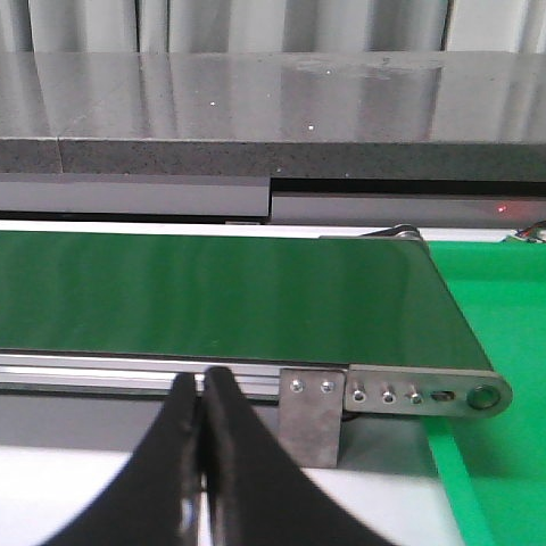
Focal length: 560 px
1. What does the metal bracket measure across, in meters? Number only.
0.033
